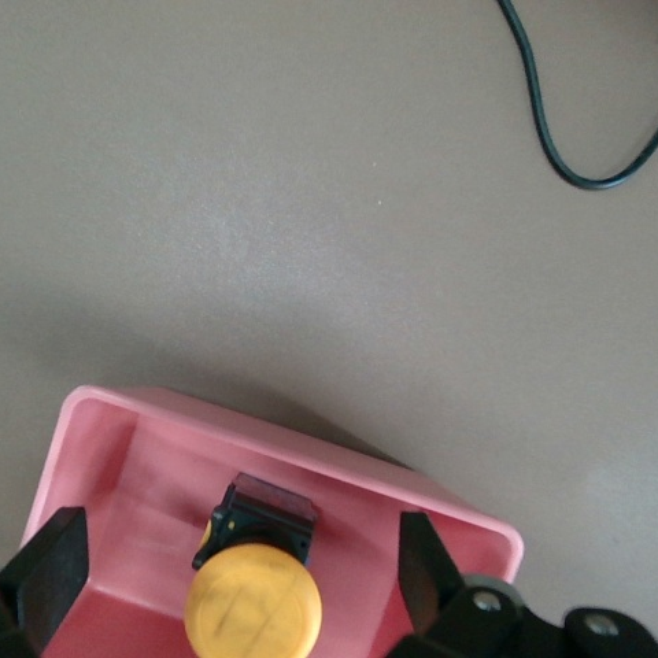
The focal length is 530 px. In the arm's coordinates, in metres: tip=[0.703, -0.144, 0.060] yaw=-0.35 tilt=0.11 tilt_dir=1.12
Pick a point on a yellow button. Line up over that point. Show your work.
Yellow button: pixel (250, 601)
Going straight down, the gripper lands at: (248, 524)
Gap right in the picture ~ 0.000 m
Gap up in the picture ~ -0.016 m
Picture right, in the arm's axes = (cos(yaw), sin(yaw)) = (cos(-0.35), sin(-0.35)) = (0.939, -0.343)
Picture up, in the arm's axes = (-sin(yaw), cos(yaw)) = (0.343, 0.939)
Move = gap right * picture right + gap up * picture up = 0.000 * (0.939, -0.343) + (-0.016) * (0.343, 0.939) = (-0.005, -0.015) m
Target = tip + move = (0.703, -0.144) + (-0.005, -0.015) = (0.698, -0.159) m
Length of the move = sqrt((-0.005)**2 + (-0.015)**2) = 0.016 m
Lined up before moving (within 0.02 m)? 0.016 < 0.02, so yes
